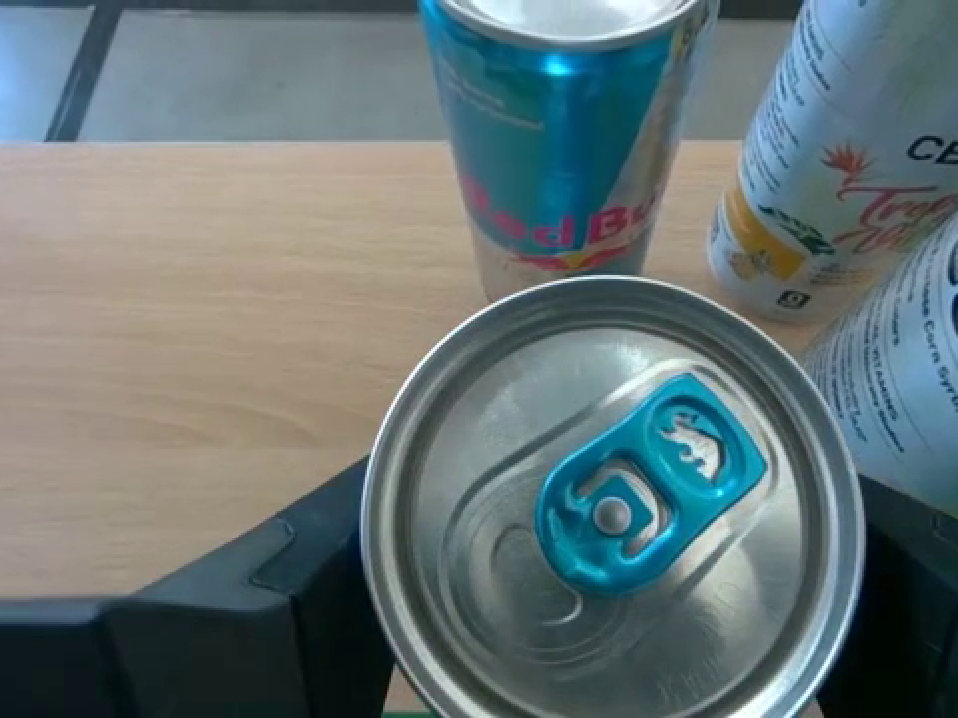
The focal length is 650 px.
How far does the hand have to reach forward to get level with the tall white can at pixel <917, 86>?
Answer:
Roughly 3.3 cm ahead of the tips.
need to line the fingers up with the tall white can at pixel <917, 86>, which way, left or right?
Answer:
My answer: right.
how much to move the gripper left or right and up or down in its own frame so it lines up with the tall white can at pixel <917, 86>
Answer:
Move 5.9 cm to the right and 6.1 cm up.
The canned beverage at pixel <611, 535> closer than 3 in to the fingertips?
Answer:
Yes
